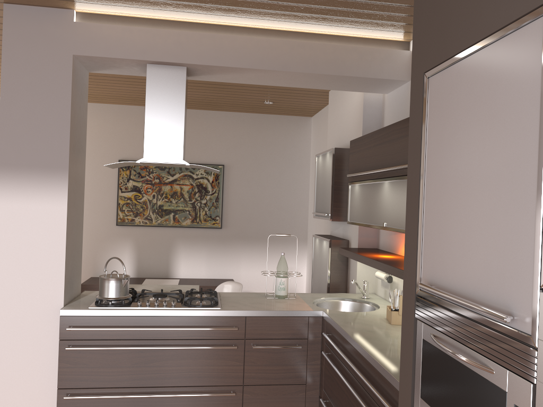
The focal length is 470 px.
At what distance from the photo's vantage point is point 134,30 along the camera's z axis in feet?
9.47

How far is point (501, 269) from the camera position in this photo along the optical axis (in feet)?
3.85

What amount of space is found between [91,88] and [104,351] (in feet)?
10.2

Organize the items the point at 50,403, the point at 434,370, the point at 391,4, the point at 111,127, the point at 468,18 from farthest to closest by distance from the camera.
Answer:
the point at 111,127 → the point at 50,403 → the point at 391,4 → the point at 434,370 → the point at 468,18

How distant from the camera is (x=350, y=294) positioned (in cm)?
356

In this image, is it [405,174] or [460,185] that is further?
[405,174]

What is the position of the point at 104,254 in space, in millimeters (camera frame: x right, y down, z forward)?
(-2022, 621, 5702)

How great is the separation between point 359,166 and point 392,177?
0.57 metres

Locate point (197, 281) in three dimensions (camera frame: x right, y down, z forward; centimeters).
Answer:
(-88, 93, 560)

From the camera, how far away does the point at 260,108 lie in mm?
5643

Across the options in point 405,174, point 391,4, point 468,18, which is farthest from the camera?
point 391,4

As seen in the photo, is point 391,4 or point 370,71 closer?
point 391,4

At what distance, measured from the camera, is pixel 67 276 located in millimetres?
2892

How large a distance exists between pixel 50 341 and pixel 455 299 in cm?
245

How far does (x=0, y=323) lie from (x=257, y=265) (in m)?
3.49

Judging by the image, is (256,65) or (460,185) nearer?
(460,185)

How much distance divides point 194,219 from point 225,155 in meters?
0.88

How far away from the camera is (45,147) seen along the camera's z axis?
282 centimetres

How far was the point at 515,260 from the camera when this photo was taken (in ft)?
3.68

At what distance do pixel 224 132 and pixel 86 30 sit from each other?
10.2 feet

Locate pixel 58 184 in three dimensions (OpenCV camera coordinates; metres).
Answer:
(-1.28, -0.11, 2.83)

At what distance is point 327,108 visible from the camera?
5.29 metres

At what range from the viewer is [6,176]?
279 cm
